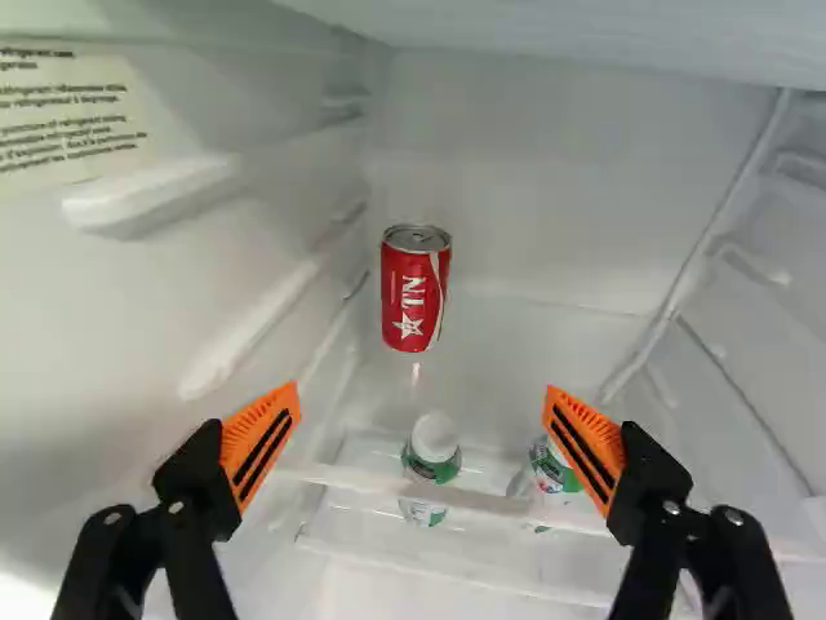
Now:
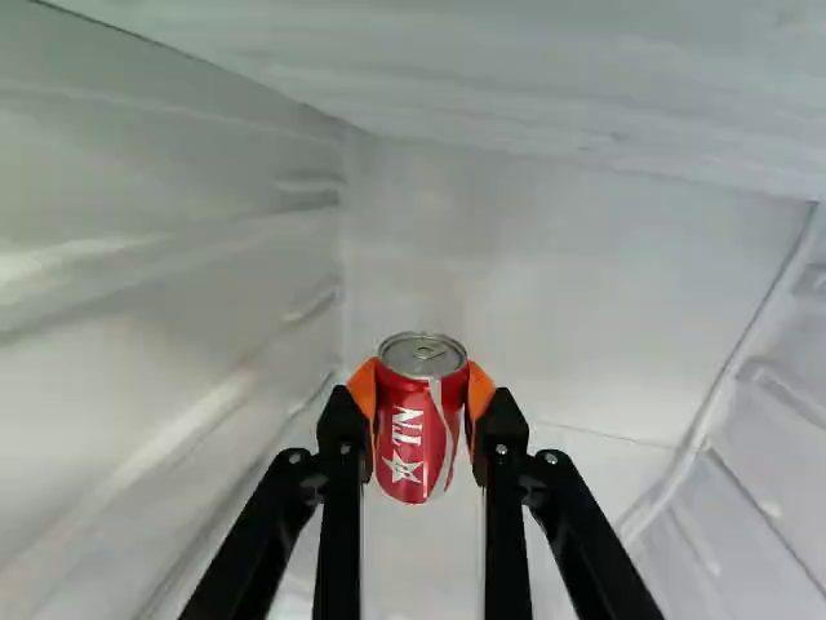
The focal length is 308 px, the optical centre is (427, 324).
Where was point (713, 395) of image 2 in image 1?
[684, 271]
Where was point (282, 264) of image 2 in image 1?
[329, 170]
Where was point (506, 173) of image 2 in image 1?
[509, 75]
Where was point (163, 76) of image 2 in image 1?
[258, 21]
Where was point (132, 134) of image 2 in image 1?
[248, 68]
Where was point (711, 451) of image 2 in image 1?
[680, 318]
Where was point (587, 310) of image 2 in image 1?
[580, 201]
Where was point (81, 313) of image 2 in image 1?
[239, 193]
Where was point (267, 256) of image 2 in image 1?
[320, 163]
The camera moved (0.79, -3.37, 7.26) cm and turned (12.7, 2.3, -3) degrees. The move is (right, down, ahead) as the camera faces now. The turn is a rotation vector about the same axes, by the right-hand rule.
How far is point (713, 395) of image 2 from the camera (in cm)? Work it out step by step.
In image 1: (684, 271)
Lens distortion: small
Without the rotation = (684, 271) rotated by (-12.7, -2.3, 3) degrees = (662, 353)
Shift in x = 662 - 713 = -51 px
Pixels from centre = 662 - 427 = 235 px
Depth = (focal length * move right - pixels from centre * move ahead) / shift = (308 * 0.79 - 235 * 7.26) / (-51) = (243.32 - 1706.1) / (-51) = -1462.78 / (-51) = 28.7 cm
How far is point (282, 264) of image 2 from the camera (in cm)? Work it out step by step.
In image 1: (329, 170)
Lens distortion: small
Without the rotation = (329, 170) rotated by (-12.7, -2.3, 3) degrees = (330, 242)
Shift in x = 330 - 282 = 48 px
Pixels from centre = 330 - 427 = -97 px
Depth = (focal length * move right - pixels from centre * move ahead) / shift = (308 * 0.79 - (-97) * 7.26) / 48 = (243.32 - (-704.22)) / 48 = 947.54 / 48 = 19.7 cm
